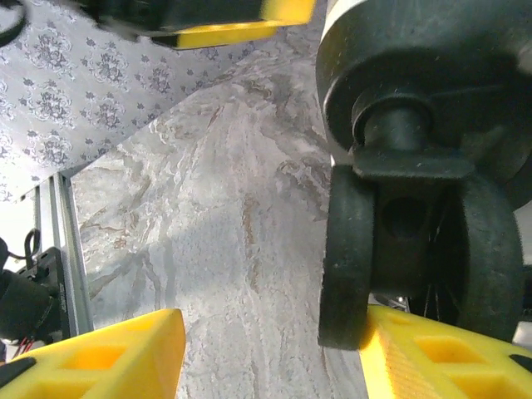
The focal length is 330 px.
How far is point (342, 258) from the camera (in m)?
0.076
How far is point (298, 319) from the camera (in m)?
0.270
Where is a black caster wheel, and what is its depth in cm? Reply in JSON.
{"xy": [474, 293], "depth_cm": 7.2}
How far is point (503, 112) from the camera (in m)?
0.096
